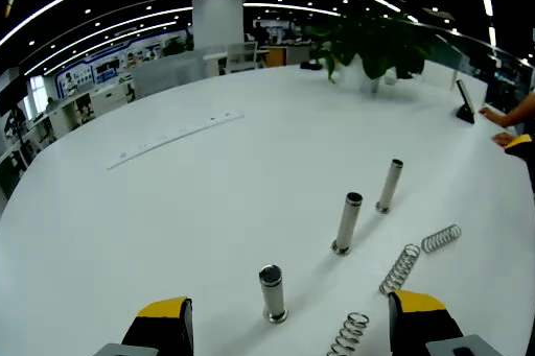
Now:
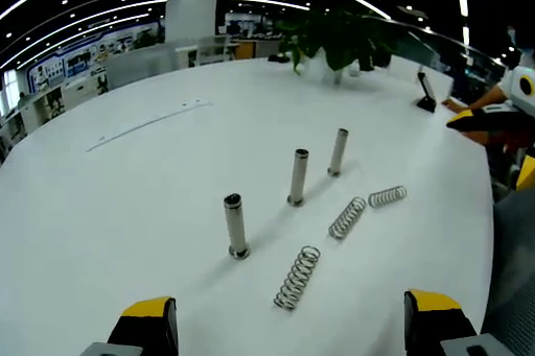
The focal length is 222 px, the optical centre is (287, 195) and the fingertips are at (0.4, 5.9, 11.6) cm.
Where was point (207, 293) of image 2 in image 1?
out of view
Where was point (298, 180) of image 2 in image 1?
[347, 228]
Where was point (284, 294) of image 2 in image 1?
out of view
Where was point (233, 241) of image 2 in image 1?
[268, 306]
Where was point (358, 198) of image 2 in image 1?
[412, 246]
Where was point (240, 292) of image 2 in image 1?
out of view
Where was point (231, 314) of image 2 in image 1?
out of view
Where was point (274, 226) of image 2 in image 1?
[316, 279]
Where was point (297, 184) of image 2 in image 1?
[345, 232]
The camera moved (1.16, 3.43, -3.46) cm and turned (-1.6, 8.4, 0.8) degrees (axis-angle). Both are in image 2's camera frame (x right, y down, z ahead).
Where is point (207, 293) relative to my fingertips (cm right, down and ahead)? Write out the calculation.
Same point in image 1: out of view, so can't triangulate
Depth by eye ≈ 14.5 cm
Right of the camera ≈ -6.0 cm
Down from the camera ≈ 7.3 cm
From the fingertips = (right, down, depth) - fingertips = (-6.0, 7.3, 14.5) - (0.4, 5.9, 11.6) = (-6.4, 1.4, 2.9) cm
If I closed now, would that point be between the fingertips? no
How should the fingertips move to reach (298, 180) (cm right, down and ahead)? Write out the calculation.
Same point in image 1: (347, 228)
Lens distortion: small
With the camera's turn undone = (347, 228) rotated by (1.6, -8.4, -0.8) degrees = (313, 220)
Parallax in y = 220 - 180 = 40 px
Pixels from centre = 220 - 195 = 25 px
Depth = (focal length × move down - pixels from centre × move ahead) / parallax = (222 × 3.43 - 25 × (-3.46)) / 40 = (761.46 - (-86.5)) / 40 = 847.96 / 40 = 21.2 cm
Right of the camera = (x - centre x) × depth / focal length = (298 - 287) × 21.2 / 222 = 1.1 cm
Down from the camera = (y - centre y) × depth / focal length = (180 - 195) × 21.2 / 222 = -1.4 cm
From the fingertips = (right, down, depth) - fingertips = (1.1, -1.4, 21.2) - (0.4, 5.9, 11.6) = (0.7, -7.3, 9.6) cm
If I closed now, would that point be between the fingertips? no
